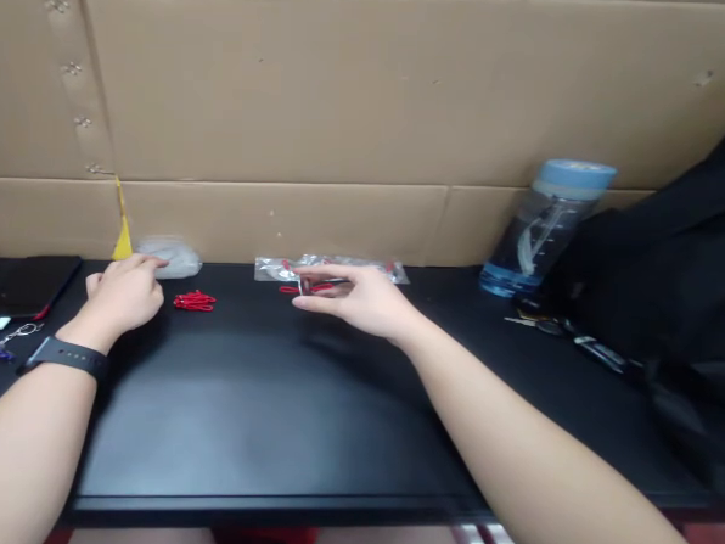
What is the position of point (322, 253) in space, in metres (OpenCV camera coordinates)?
(-0.065, -0.039, 0.608)

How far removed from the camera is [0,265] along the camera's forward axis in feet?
1.599

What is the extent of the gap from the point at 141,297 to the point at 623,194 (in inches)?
26.78

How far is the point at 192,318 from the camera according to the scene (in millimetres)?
444

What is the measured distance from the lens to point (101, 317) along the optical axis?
0.320 m

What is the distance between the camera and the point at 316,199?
21.35 inches

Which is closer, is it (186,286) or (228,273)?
(186,286)

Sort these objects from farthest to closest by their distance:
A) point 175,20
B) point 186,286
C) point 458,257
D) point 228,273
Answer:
point 458,257
point 228,273
point 186,286
point 175,20

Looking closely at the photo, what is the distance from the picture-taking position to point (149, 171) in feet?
1.450

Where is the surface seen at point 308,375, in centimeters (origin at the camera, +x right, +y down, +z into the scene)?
(-5.8, 14.2, 41.4)

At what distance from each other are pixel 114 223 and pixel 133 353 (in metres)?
0.262

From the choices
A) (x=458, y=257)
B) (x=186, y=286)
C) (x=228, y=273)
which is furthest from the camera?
(x=458, y=257)

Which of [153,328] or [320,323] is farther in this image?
[320,323]

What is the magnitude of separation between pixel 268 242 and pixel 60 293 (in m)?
0.305

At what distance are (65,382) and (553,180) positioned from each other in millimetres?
579

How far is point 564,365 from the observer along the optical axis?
540mm

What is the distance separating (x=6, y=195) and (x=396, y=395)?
58.5 cm

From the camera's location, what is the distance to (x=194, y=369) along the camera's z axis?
38.1 cm

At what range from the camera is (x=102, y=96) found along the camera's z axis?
360 millimetres

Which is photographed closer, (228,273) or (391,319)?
(391,319)

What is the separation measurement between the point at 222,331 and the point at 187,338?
4.1 centimetres

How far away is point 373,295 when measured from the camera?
40.0 cm

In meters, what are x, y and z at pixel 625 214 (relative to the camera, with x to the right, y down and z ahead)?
(0.348, -0.110, 0.633)
